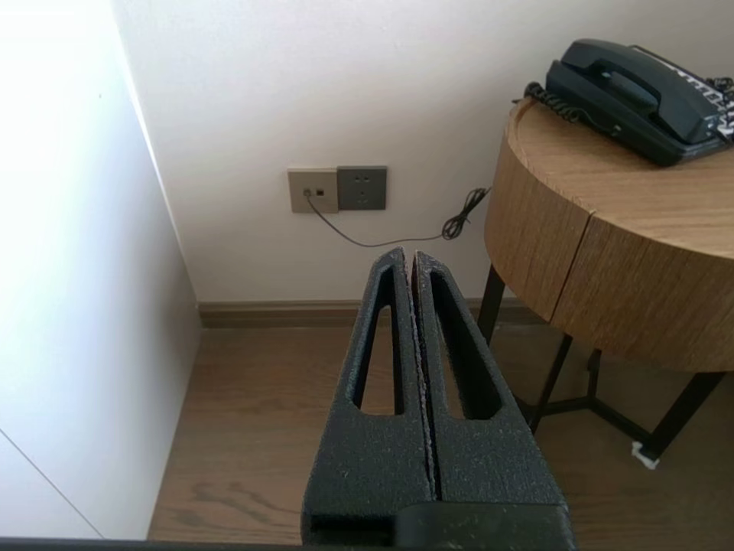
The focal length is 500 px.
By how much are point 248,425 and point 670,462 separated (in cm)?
86.9

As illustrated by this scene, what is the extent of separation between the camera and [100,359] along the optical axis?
0.710 m

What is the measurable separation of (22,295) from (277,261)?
57.4cm

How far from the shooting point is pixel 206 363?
1134 millimetres

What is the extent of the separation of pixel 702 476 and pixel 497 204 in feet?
2.646

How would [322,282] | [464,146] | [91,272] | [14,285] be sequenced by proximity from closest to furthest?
1. [14,285]
2. [91,272]
3. [464,146]
4. [322,282]

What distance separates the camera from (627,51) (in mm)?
547

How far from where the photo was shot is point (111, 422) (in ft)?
2.440

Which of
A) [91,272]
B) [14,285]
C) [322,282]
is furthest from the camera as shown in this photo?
[322,282]

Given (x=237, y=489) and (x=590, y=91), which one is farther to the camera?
(x=237, y=489)

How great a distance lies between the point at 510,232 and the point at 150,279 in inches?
24.78

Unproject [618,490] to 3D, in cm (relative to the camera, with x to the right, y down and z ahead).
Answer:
(49.1, 42.0, 95.3)

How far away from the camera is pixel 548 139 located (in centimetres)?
57.2

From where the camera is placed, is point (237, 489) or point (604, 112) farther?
point (237, 489)

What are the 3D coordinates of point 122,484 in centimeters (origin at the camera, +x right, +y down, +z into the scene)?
(-39.1, 33.4, 78.1)

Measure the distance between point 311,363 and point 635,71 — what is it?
84.5 cm

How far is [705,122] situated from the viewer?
50.5cm

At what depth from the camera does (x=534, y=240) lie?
53.1 cm

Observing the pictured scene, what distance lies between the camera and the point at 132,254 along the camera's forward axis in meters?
0.801

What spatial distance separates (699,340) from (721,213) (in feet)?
0.416

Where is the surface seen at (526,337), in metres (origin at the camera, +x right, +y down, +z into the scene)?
(0.403, 0.156, 1.249)

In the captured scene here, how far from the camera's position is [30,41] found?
54.1 centimetres

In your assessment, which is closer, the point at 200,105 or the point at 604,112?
the point at 604,112
